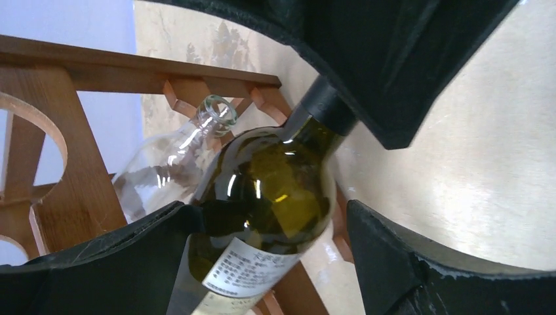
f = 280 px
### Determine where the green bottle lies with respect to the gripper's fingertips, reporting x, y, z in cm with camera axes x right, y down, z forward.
0.0, -1.0, -2.0

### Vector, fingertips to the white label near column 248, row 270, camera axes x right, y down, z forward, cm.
-0.9, 2.9, -1.0

